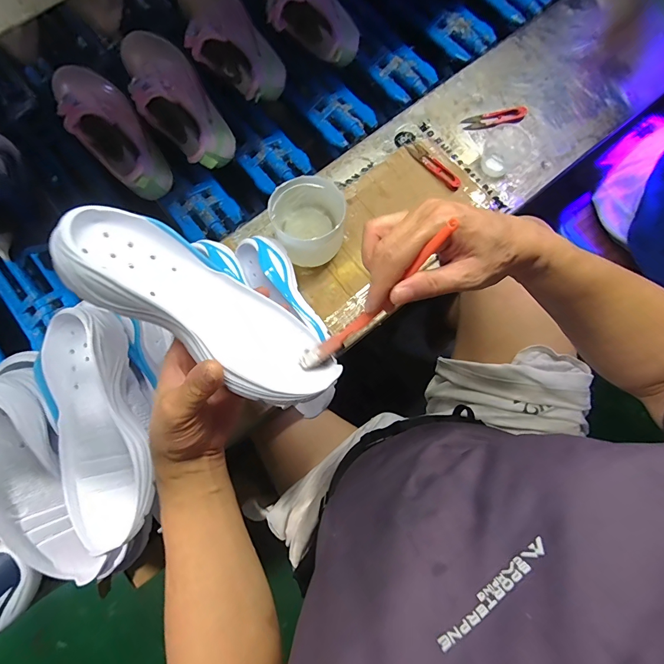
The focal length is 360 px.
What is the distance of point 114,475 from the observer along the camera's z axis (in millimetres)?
361

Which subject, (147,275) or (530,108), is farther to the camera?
(530,108)

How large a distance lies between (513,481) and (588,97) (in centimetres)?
65.0

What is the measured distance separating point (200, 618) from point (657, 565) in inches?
12.52

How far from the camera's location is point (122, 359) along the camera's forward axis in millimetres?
374

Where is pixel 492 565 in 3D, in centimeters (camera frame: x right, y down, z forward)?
(9.6, 14.0, 21.7)

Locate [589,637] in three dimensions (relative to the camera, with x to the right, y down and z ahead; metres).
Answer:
(0.114, 0.135, 0.160)

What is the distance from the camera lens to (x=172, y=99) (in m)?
0.52

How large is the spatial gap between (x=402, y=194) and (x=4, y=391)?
0.53m

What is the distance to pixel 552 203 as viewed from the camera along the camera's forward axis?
806mm

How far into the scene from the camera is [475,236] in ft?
0.85

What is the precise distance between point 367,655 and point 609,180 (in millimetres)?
897

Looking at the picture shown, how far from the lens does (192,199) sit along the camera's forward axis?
1.851ft

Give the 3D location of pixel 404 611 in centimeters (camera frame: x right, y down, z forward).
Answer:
(4.4, 17.0, 22.1)

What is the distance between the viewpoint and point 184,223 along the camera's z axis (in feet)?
1.88

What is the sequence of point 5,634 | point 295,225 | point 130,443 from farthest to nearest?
point 5,634
point 295,225
point 130,443

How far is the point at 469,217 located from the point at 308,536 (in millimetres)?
438

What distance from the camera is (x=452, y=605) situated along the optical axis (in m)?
0.21

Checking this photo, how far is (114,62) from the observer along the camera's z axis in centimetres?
59.8

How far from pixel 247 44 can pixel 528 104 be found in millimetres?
452

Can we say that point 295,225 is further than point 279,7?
No

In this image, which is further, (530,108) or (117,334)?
(530,108)

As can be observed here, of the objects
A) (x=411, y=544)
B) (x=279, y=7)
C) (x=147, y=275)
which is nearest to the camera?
(x=411, y=544)
